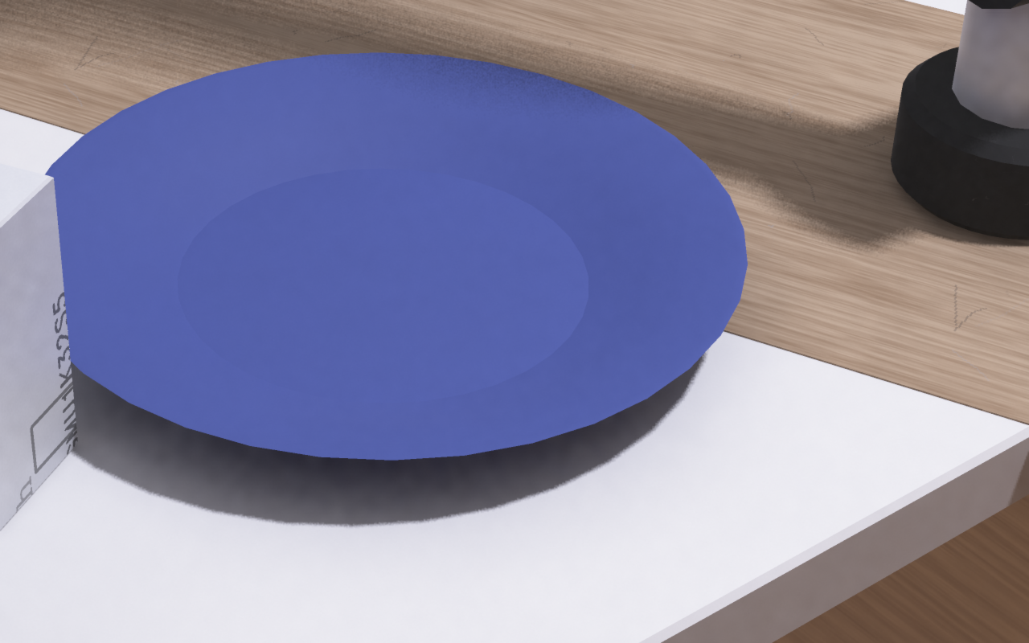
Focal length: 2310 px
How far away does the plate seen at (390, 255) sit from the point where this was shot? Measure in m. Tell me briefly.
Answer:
The depth is 0.740m.
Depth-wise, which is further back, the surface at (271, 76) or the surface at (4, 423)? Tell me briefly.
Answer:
I'd go with the surface at (271, 76).
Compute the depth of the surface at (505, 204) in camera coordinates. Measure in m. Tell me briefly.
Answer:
Somewhere near 0.768m.
